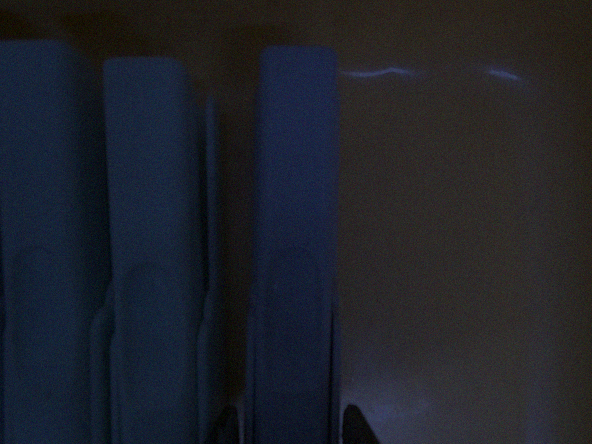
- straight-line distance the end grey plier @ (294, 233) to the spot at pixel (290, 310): 1.8 centimetres
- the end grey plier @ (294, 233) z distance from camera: 8.0 centimetres
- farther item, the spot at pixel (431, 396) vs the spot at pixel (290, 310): The spot at pixel (431, 396)
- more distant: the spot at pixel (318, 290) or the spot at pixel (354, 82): The spot at pixel (354, 82)
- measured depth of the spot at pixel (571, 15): 9.3 centimetres
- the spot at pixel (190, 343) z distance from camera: 8.3 centimetres
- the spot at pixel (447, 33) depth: 10.1 centimetres
